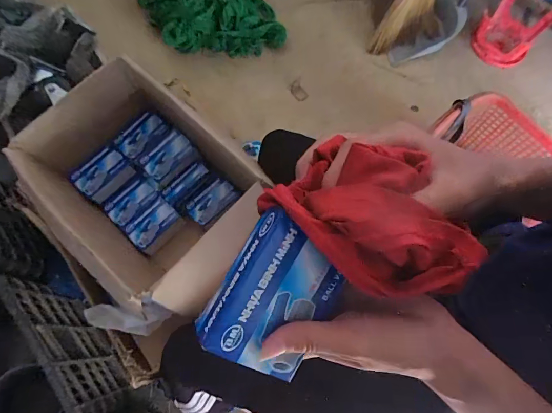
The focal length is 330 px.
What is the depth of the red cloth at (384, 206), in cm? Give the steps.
Endpoints: (312, 153), (470, 274)
True span ≈ 11.9 cm
Apparent span = √((470 - 312)² + (274 - 153)²) = 199 px
Depth = focal length × true span / apparent span = 330 × 11.9 / 199 = 19.7 cm
